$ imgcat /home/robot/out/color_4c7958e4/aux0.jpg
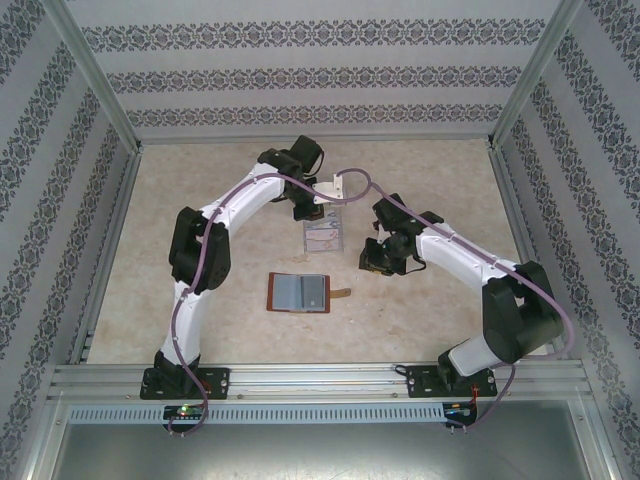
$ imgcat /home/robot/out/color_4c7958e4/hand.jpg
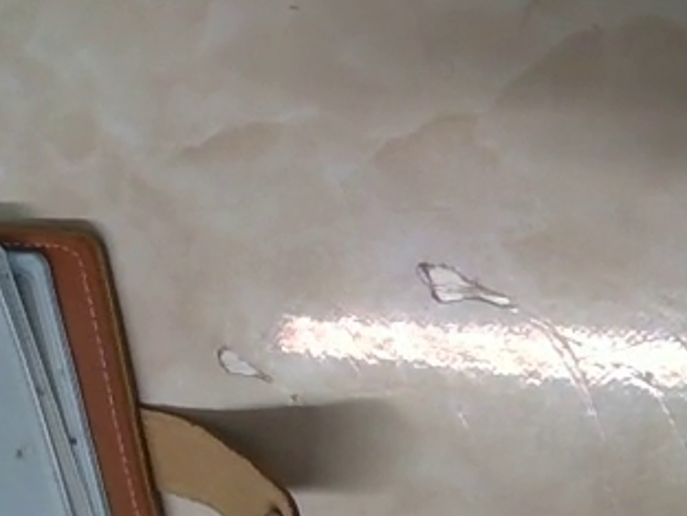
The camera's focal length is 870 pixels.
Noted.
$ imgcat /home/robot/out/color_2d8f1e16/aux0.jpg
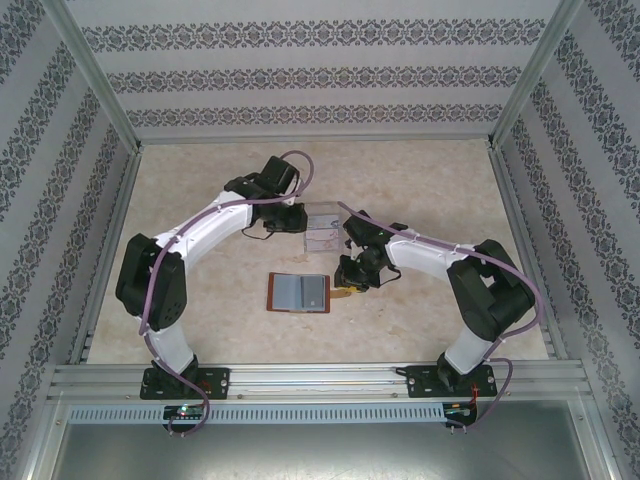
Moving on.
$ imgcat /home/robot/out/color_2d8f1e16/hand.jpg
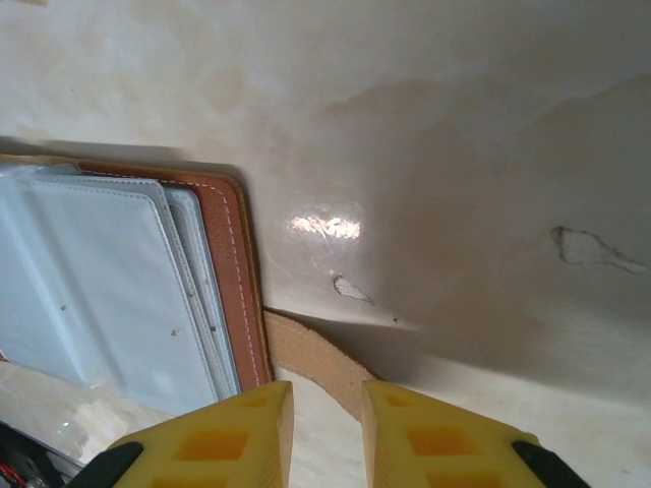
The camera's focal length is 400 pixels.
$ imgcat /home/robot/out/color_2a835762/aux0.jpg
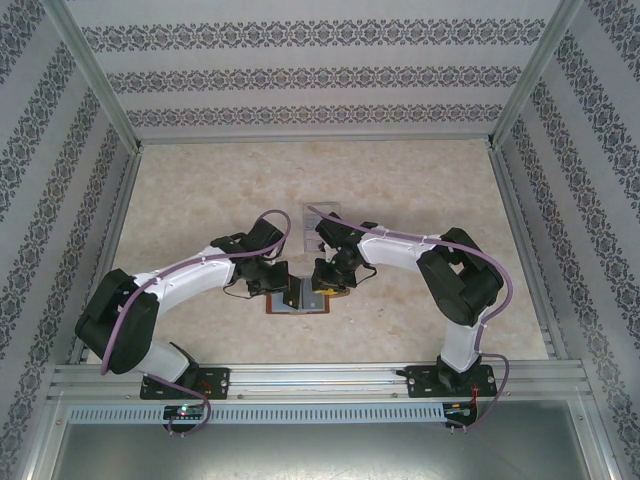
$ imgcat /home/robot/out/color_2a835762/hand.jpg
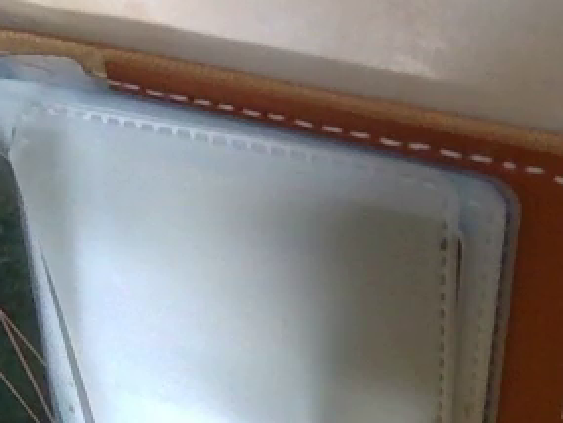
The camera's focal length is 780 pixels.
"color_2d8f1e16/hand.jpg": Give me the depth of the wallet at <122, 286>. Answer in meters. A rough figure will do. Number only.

0.12

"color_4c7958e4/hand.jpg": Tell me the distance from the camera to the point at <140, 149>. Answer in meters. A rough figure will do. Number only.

0.17

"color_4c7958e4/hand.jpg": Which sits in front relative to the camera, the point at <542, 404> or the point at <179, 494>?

point at <542, 404>

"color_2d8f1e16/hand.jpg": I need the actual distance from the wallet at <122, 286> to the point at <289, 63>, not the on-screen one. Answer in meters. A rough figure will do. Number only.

0.09

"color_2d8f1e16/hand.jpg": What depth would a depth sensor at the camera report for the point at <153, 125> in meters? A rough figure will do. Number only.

0.10

